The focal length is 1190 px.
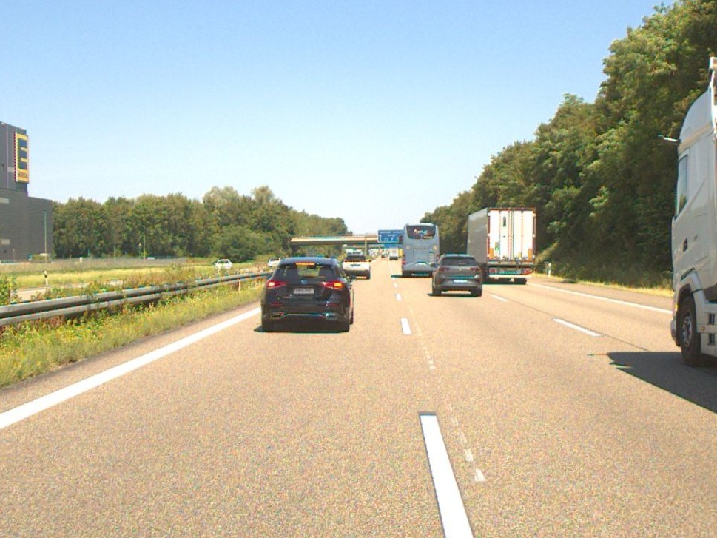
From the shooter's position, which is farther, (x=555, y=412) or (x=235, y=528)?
(x=555, y=412)

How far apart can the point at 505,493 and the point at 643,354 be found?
11.3 meters

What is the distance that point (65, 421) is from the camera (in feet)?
35.8

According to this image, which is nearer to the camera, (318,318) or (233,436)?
(233,436)

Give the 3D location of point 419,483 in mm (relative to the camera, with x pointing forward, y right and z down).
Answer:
(8001, 405, 1365)

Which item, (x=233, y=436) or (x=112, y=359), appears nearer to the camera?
(x=233, y=436)

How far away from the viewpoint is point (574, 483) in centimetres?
798

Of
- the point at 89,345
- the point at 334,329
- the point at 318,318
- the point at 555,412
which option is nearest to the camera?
the point at 555,412

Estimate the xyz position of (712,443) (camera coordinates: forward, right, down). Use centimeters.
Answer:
(972, 289, 136)

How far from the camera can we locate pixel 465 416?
11.5m

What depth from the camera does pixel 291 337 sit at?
72.8 feet

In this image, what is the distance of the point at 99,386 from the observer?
14.0 meters

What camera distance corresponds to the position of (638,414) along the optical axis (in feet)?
37.9

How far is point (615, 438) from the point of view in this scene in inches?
395

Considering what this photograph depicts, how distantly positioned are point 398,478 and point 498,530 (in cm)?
164

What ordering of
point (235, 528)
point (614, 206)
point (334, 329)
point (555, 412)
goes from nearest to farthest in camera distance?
point (235, 528), point (555, 412), point (334, 329), point (614, 206)

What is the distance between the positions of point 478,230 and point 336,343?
141 ft

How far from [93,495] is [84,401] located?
480 cm

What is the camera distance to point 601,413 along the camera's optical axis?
37.9ft

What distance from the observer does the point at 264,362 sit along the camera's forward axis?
55.6 ft

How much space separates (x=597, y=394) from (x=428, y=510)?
634cm

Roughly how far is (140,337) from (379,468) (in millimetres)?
13733

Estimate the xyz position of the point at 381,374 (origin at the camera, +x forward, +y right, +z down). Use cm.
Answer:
(1521, 29, 129)
